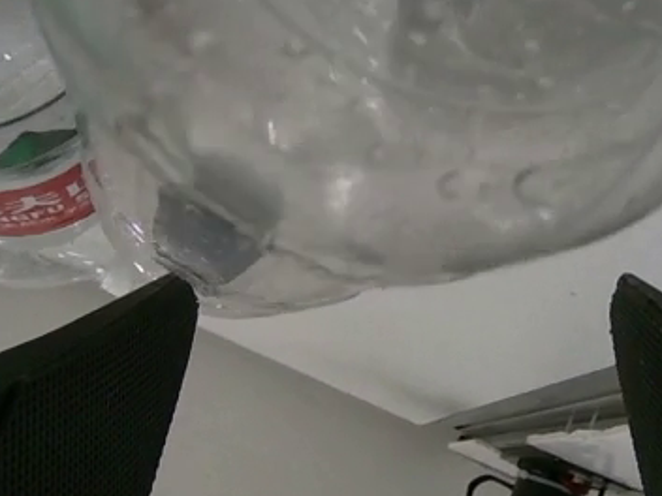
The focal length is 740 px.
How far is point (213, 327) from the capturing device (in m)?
0.951

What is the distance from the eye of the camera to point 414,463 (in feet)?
3.269

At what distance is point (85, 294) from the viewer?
104.9 centimetres

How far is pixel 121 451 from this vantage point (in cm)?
12.1

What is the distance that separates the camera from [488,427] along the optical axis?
66.3 cm

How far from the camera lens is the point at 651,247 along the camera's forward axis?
18.0 cm

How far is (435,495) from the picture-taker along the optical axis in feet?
3.238

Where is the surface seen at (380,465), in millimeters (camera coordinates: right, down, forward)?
(68, 287, 995)

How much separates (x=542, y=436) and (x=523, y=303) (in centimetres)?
30.7

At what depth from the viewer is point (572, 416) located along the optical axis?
1.468 feet

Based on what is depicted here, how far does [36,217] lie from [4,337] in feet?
3.002

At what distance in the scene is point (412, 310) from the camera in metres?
0.363

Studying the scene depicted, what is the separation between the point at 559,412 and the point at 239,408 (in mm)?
626

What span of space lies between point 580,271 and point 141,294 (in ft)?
0.445

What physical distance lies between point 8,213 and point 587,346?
212 mm

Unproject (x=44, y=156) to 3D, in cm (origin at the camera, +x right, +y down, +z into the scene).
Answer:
(-6.1, -2.0, 16.8)

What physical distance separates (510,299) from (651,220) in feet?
0.368

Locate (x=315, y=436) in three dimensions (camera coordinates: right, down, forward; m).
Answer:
(-0.018, 0.249, 1.003)
